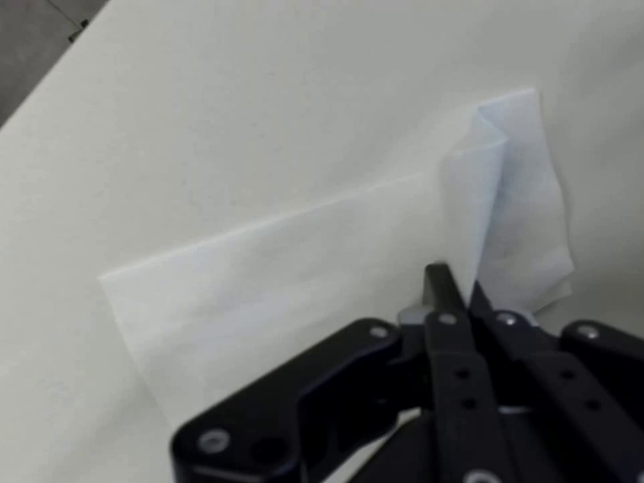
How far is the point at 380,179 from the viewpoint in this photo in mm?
176

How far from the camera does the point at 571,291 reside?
19.1 centimetres

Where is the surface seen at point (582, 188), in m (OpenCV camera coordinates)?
(0.099, -0.020, 0.181)

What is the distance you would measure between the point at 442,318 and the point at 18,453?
0.554 ft

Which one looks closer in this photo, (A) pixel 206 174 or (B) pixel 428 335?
(B) pixel 428 335

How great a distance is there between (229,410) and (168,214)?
3.84 inches

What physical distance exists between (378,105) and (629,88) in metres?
0.094

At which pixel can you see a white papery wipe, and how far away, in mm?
(280, 294), 183 mm

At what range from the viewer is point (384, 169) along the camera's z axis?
0.576ft

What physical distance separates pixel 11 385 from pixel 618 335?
19.8 cm

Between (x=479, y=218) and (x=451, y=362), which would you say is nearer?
(x=451, y=362)

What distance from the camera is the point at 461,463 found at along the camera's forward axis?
0.071 metres

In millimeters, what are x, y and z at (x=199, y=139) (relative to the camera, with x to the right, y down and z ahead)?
(-41, -34, 170)

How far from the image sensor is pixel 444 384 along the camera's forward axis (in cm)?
9.3

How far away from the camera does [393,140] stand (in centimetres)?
17.4

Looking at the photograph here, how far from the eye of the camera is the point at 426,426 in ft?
0.292

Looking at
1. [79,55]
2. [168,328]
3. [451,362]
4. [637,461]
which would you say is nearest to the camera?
[637,461]

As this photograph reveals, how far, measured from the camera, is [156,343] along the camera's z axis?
0.185 metres
